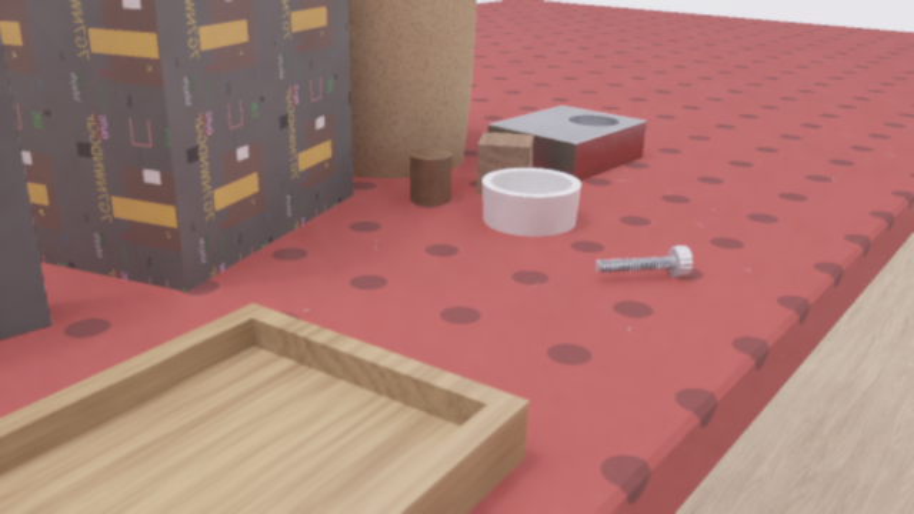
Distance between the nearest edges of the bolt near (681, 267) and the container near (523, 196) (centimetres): 4.7 cm
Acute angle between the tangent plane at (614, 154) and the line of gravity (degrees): 0 deg
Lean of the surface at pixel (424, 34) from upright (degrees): 2 deg
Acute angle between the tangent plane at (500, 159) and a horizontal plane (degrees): 90 deg
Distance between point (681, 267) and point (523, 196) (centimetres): 7.4 cm
